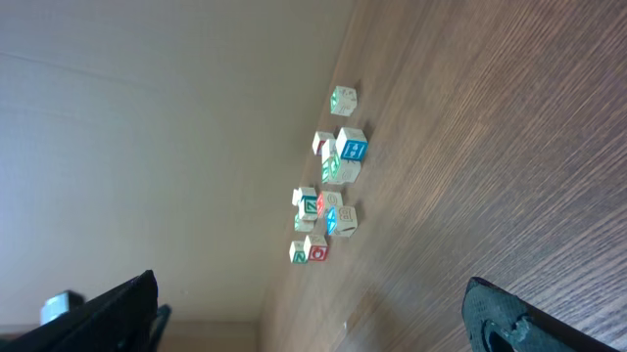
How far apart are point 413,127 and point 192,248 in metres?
0.699

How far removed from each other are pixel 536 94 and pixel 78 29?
588 mm

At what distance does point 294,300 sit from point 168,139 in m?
0.407

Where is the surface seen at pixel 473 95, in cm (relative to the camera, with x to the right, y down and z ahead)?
(12.2, -6.0, 23.5)

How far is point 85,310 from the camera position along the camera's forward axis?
0.068m

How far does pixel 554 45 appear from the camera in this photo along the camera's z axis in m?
0.179

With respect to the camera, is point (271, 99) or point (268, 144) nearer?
point (271, 99)

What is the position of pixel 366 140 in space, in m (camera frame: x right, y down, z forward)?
(0.072, -0.045, 0.405)

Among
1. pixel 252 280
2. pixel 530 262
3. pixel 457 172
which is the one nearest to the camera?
pixel 530 262

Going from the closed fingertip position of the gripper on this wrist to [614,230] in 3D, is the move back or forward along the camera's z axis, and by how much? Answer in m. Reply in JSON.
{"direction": "forward", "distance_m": 0.047}

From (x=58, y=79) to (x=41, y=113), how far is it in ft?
0.261

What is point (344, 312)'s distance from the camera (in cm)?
40.8

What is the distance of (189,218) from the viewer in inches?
29.78

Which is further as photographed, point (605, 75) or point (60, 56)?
point (60, 56)

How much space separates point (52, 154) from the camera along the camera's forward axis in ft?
1.948

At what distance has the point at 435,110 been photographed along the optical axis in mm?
278

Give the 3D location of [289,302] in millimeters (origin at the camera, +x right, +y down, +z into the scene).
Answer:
(-45, 277, 689)

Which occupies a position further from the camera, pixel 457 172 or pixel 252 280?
pixel 252 280

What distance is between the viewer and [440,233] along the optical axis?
25.3 centimetres

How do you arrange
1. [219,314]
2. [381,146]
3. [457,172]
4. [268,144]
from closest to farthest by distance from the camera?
[457,172], [381,146], [268,144], [219,314]

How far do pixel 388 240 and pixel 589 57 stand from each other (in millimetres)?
219

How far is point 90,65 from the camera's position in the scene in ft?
1.664

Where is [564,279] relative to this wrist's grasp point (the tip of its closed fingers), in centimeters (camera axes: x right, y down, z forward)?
(12.9, 1.8, 6.4)

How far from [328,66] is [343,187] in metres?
0.242

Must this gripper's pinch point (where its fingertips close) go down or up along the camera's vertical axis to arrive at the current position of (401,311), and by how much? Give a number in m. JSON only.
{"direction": "down", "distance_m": 0.090}

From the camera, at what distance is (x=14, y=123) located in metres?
0.546

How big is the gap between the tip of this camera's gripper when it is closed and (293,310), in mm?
602
